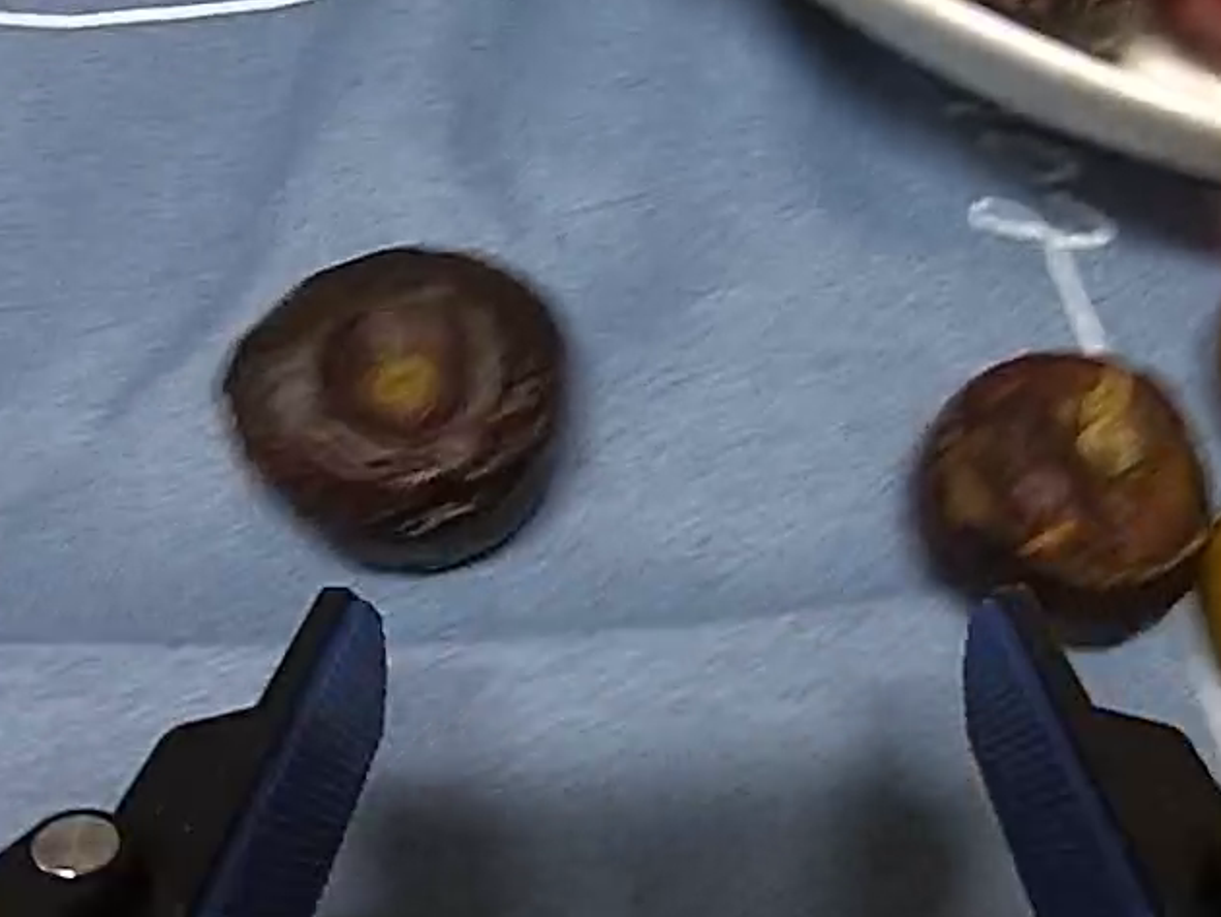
Question: Measure the width of the dark wrinkled fruit at (402, 384) from the image.
[1] 1.1 inches
[2] 1.7 inches
Answer: [2]

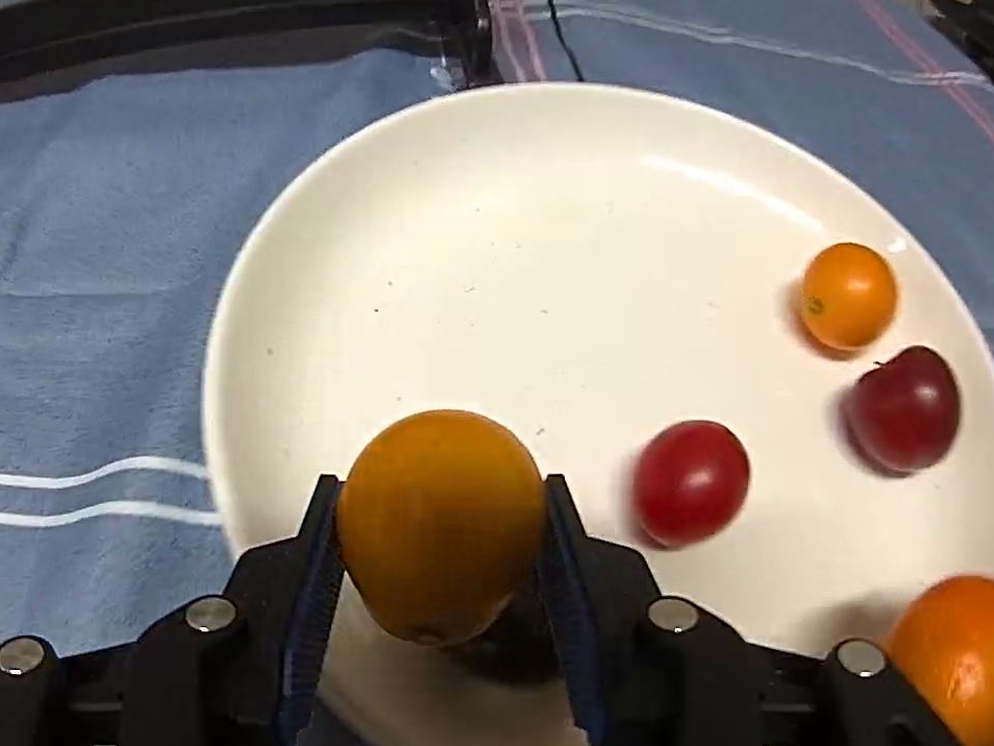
Question: Measure the width of the smooth yellow-orange fruit at (439, 504) from the image.
[1] 1.3 inches
[2] 0.8 inches
Answer: [1]

